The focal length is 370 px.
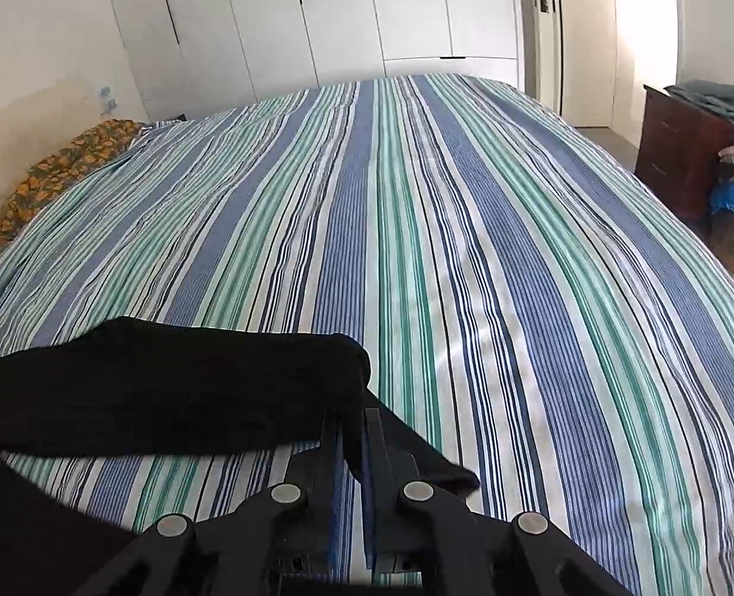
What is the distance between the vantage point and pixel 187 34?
1.564m

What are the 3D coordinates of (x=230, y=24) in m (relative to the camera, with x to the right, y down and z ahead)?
(-0.739, -1.579, 1.559)

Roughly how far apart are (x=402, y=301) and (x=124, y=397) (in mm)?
301

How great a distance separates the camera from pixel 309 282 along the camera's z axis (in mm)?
423

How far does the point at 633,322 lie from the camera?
0.316 metres

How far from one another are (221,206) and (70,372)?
397 mm

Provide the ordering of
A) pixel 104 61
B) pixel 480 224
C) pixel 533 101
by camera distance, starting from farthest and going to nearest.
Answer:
pixel 104 61 → pixel 533 101 → pixel 480 224

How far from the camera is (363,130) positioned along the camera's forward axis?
81.6 cm

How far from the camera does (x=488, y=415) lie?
0.276 meters

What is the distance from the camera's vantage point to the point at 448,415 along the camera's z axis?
0.923ft

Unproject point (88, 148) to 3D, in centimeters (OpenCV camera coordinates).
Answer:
(-105.2, -60.1, 102.8)

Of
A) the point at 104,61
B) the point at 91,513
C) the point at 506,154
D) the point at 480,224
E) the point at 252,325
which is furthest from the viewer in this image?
the point at 104,61

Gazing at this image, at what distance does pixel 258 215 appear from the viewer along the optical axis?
0.566 m

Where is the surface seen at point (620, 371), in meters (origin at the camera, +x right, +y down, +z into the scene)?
(0.239, 0.064, 0.280)

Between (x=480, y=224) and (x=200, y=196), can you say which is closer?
(x=480, y=224)

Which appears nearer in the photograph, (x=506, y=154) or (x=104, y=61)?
(x=506, y=154)

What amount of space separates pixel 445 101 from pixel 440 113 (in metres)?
0.142

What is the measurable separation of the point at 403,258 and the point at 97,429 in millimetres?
392

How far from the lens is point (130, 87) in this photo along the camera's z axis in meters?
1.685

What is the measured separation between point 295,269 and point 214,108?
6.654 ft

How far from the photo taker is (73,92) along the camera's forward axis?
1.073 m

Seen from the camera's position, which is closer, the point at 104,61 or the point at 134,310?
the point at 134,310

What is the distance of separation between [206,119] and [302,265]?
1.291 meters
